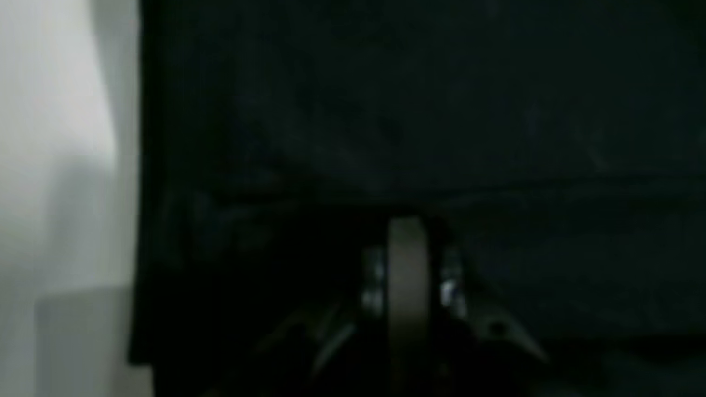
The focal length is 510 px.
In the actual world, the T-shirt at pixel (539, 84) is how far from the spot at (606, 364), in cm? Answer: 7.6
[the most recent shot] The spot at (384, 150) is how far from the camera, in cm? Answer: 12.4
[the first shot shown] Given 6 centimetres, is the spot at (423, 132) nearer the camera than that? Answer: no
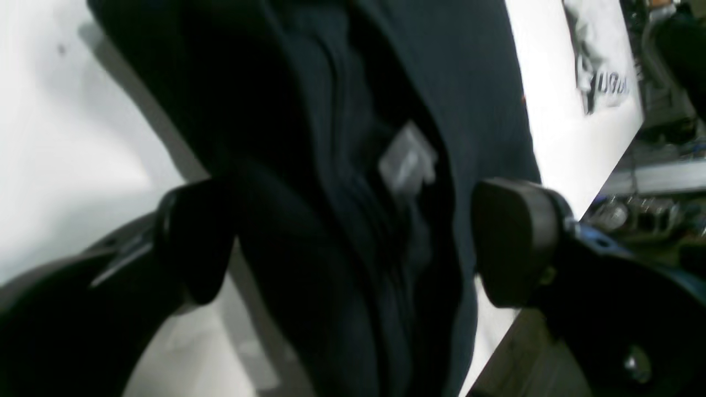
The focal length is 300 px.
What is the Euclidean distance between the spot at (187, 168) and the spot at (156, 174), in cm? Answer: 1.6
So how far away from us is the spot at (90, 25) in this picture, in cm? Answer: 9.3
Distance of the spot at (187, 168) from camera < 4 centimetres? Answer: no
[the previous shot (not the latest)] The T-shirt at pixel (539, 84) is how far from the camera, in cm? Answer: 12.6
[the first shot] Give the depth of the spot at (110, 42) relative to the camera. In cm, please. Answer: 12.4
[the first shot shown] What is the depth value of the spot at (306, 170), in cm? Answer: 12.1
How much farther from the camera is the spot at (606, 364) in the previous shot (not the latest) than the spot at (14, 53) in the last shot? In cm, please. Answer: 4.4
